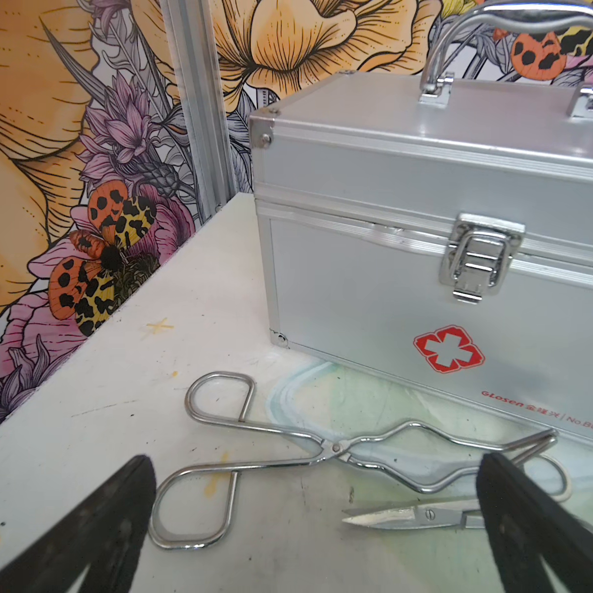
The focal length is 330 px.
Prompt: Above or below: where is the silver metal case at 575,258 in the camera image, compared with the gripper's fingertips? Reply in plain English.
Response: In the camera image, the silver metal case at 575,258 is above the gripper's fingertips.

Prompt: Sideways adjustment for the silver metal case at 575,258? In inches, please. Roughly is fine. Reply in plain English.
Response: The lateral move that lines the hand up with the silver metal case at 575,258 is 4 inches right.

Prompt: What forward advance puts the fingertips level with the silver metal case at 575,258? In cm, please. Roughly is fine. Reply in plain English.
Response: Measured along the approach axis, the fingertips are short of the silver metal case at 575,258 by 8 centimeters.

